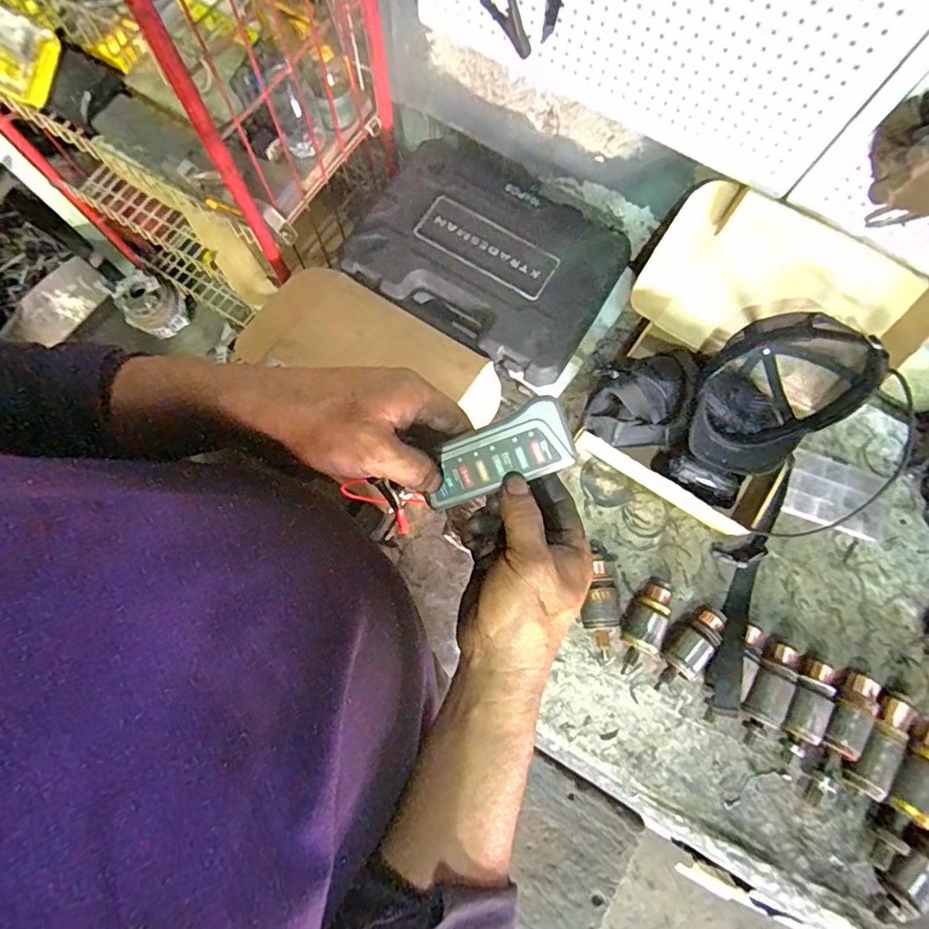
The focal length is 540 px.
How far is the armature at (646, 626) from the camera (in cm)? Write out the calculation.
Edges: (657, 578), (625, 674)
True size ≈ 14.1 cm
Size in pixels = √((657 − 625)² + (674 − 578)²) = 101 px
Depth = focal length × true size / size in pixels = 540 × 14.1 / 101 = 75.4 cm
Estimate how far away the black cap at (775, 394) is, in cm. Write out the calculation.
Edges: (697, 461), (869, 336)
True size ≈ 28.9 cm
Size in pixels = √((869 − 697)² + (461 − 336)²) = 213 px
Depth = focal length × true size / size in pixels = 540 × 28.9 / 213 = 73.3 cm
